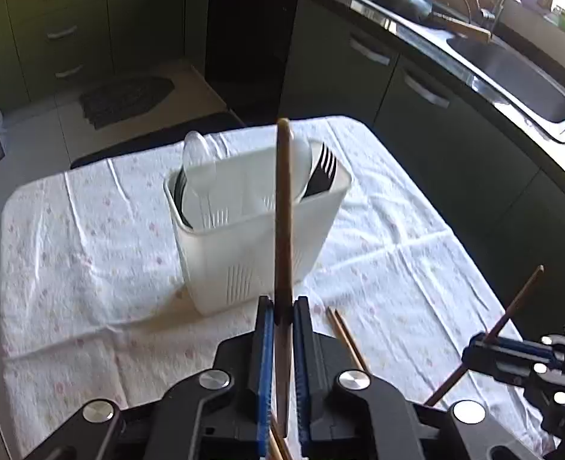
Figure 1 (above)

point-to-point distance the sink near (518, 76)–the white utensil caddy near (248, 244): 104 centimeters.
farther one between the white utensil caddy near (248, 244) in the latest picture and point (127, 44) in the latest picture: Point (127, 44) in the latest picture.
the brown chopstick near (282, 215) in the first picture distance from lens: 13 centimeters.
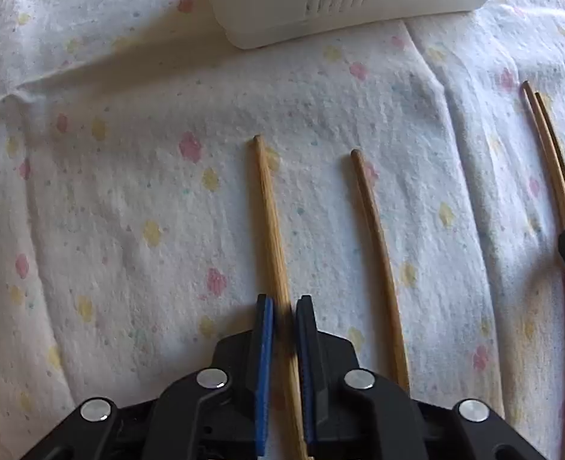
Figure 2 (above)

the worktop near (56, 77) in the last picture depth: 13 centimeters.
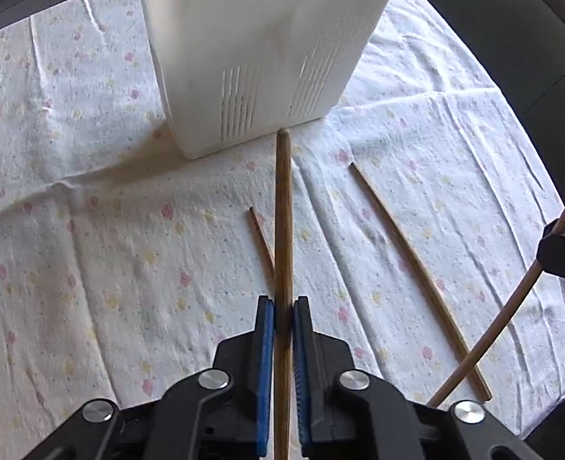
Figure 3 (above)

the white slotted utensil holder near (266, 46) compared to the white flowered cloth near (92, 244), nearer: The white slotted utensil holder.
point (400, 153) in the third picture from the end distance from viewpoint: 89 centimeters.
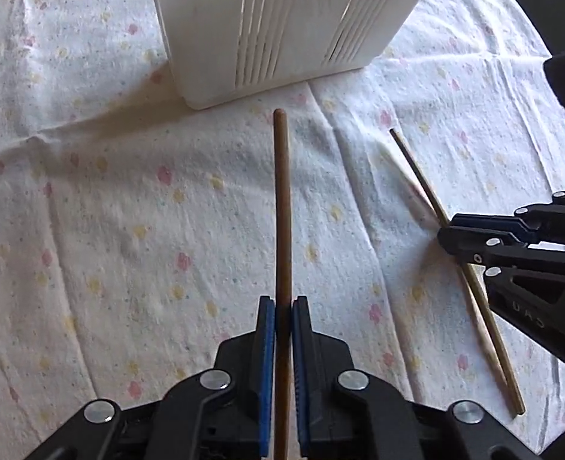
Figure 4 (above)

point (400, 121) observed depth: 23 centimeters.
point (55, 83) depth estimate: 20 centimeters.
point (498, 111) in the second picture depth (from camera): 14 centimeters.
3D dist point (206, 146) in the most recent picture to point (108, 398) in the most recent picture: 16 centimeters.
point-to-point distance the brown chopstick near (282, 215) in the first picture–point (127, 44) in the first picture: 191 centimeters.
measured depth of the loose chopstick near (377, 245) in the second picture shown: 13 centimeters.
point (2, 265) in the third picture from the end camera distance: 13 centimeters.
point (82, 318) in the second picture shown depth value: 13 centimeters.
